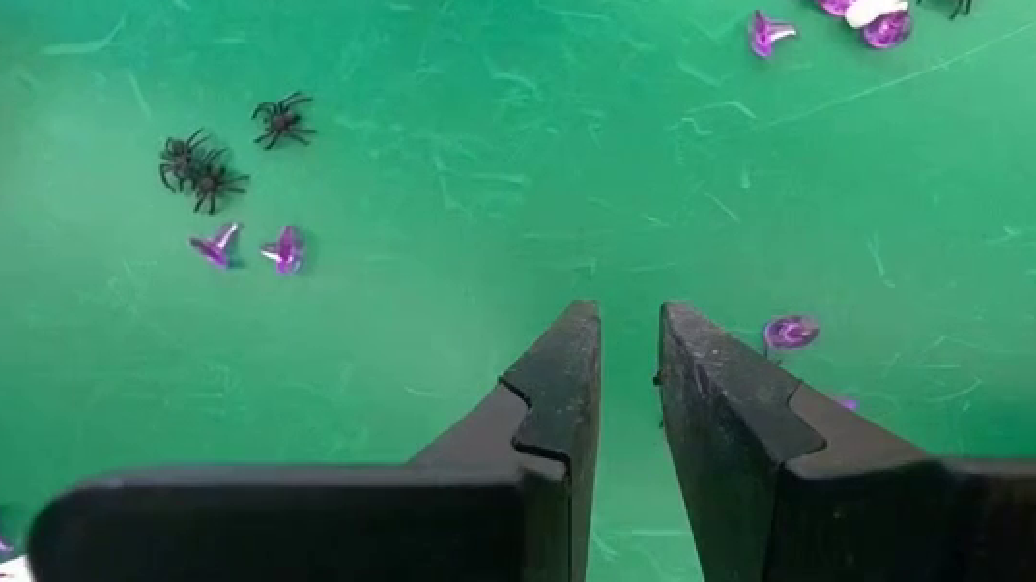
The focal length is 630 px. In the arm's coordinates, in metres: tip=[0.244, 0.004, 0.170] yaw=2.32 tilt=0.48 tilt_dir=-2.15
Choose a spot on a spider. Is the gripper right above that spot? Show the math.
Spider: at (283, 118)
Spot straight below the gripper: (653, 312)
Error right in the picture ≈ -0.184 m
Error up in the picture ≈ 0.096 m
Picture right, in the arm's axes = (cos(yaw), sin(yaw)) = (cos(2.32), sin(2.32)) = (-0.681, 0.732)
Picture up, in the arm's axes = (-sin(yaw), cos(yaw)) = (-0.732, -0.681)
Move = error right · picture right + error up · picture up = -0.184 · (-0.681, 0.732) + 0.096 · (-0.732, -0.681) = (0.055, -0.200) m
New position = tip + move = (0.244, 0.004) + (0.055, -0.200) = (0.299, -0.196) m
Length of the move = √(0.055² + (-0.200)²) = 0.207 m
Lined up (within 0.02 m)? 0.207 ≥ 0.02, so no
